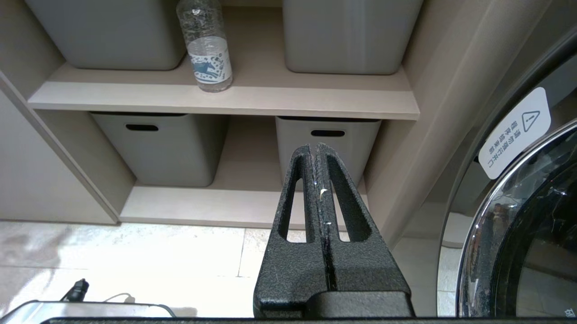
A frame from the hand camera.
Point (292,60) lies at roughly 59 cm from the camera.
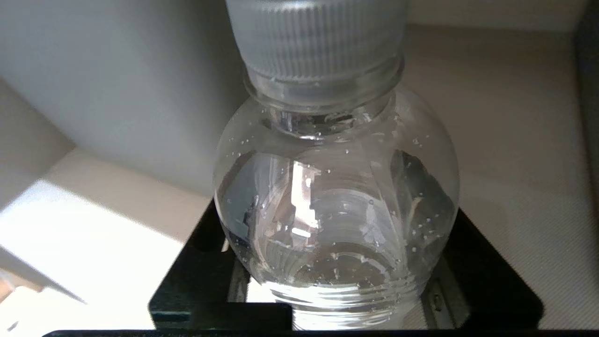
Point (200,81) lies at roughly 16 cm from the camera.
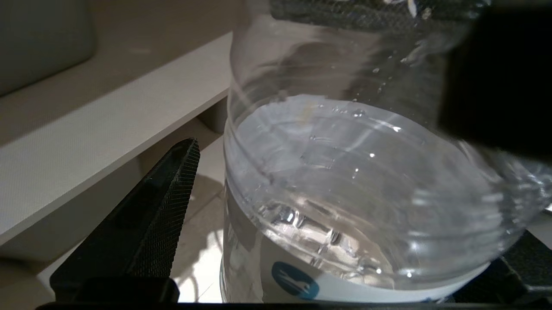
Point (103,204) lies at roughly 52 cm from the camera.
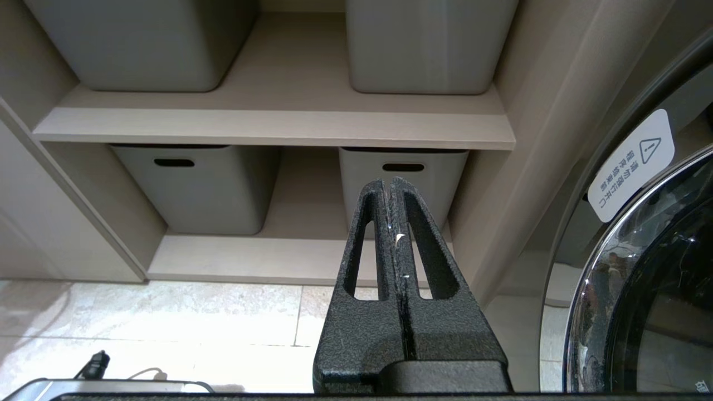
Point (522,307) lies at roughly 51 cm from the camera.
